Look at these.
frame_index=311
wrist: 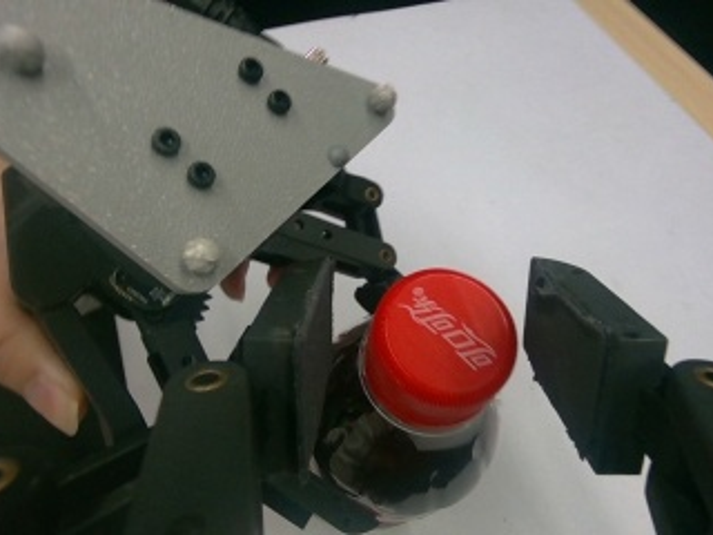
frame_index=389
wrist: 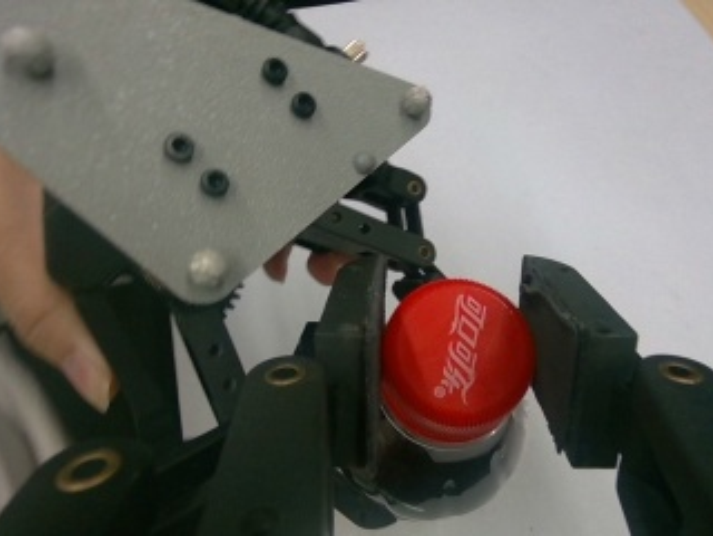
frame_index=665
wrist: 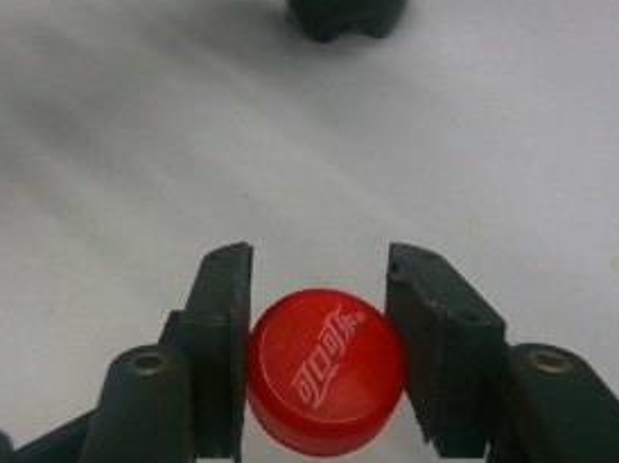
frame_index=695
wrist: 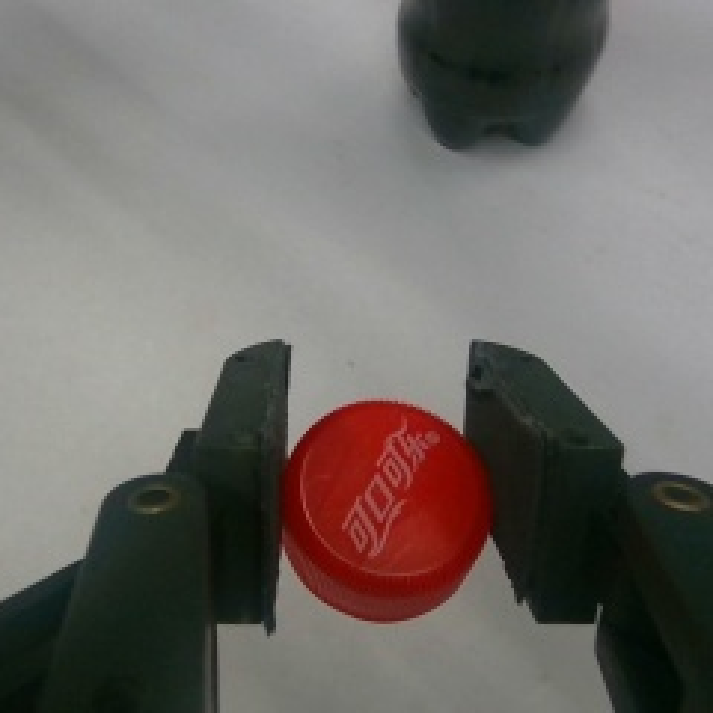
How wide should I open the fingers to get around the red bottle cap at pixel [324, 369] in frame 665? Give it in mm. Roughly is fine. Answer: 27 mm.
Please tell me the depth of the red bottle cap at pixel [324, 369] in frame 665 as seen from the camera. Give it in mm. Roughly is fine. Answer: 83 mm.
